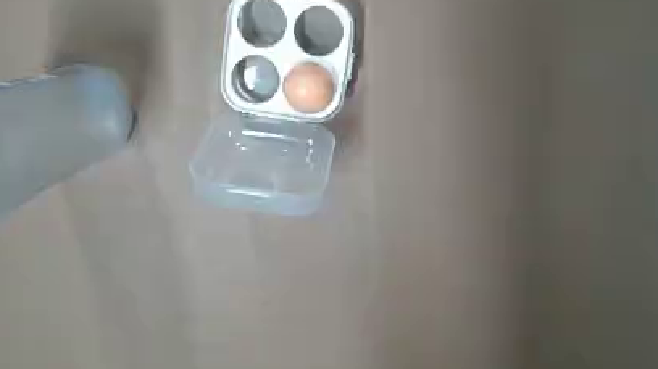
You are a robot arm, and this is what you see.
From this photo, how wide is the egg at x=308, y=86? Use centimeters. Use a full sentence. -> Measured across, the egg at x=308, y=86 comes to 4.0 cm.
